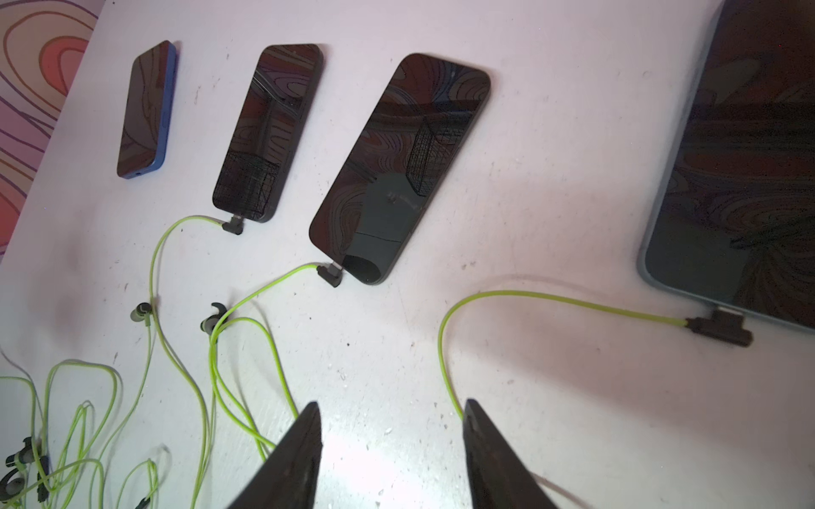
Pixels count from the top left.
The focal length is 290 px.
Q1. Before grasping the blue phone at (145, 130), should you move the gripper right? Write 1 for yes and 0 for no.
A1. 0

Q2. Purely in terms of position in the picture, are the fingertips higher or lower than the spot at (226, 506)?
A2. The fingertips are higher in the picture.

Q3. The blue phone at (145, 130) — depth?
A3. The image puts the blue phone at (145, 130) at a depth of 31.9 cm.

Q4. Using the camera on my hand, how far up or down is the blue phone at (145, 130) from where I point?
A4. The vertical component of the blue phone at (145, 130)'s offset from the gripper axis, in the wrist image, is 6.2 cm up.

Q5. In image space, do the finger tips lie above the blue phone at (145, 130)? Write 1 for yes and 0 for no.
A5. 0.

